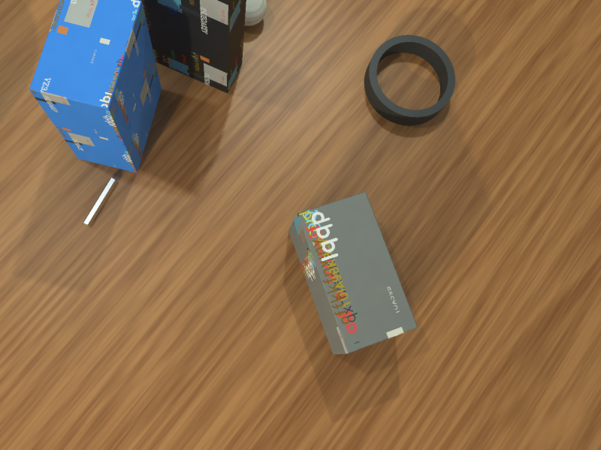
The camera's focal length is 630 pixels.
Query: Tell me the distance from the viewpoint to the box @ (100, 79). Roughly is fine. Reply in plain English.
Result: The estimated depth of the box @ (100, 79) from the camera is 469 millimeters.
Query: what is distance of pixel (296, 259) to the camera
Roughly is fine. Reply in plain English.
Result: From the look of it, pixel (296, 259) is 627 millimeters from the camera.
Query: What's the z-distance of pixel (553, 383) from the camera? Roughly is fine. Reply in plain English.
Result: The image puts pixel (553, 383) at a depth of 632 millimeters.
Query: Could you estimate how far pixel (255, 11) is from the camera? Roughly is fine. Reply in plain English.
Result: In camera coordinates, pixel (255, 11) has a depth of 641 millimeters.
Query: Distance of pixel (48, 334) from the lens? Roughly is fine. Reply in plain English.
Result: Pixel (48, 334) appears at a camera distance of 584 millimeters.
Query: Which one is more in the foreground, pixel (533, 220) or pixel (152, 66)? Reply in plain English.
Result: Between pixel (533, 220) and pixel (152, 66), the one that comes first in depth is pixel (152, 66).
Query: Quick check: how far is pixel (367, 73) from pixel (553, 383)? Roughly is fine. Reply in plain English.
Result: The vector from pixel (367, 73) to pixel (553, 383) has a length of 365 millimeters.
